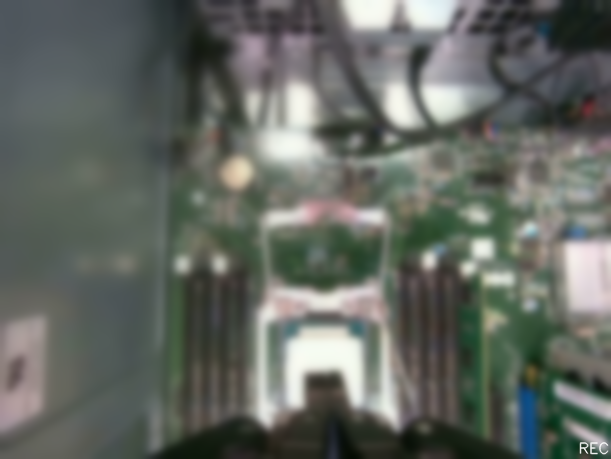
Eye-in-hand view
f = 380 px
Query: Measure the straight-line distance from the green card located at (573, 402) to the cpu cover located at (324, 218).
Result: I'd say 15.2 cm.
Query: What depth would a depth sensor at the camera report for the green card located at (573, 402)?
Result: Roughly 17.6 cm.
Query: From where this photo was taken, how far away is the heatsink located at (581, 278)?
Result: Depth: 21.1 cm.
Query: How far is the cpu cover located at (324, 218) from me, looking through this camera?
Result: 22.2 cm from the camera.
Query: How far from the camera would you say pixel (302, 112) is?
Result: 24.6 cm.
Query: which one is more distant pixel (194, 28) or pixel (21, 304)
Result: It's pixel (194, 28).
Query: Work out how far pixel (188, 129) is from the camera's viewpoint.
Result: Roughly 23.1 cm from the viewpoint.
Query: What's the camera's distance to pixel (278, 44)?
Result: Maybe 24.3 cm.
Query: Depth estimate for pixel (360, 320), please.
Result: That's 21.5 cm.
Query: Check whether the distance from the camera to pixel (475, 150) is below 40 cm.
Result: yes
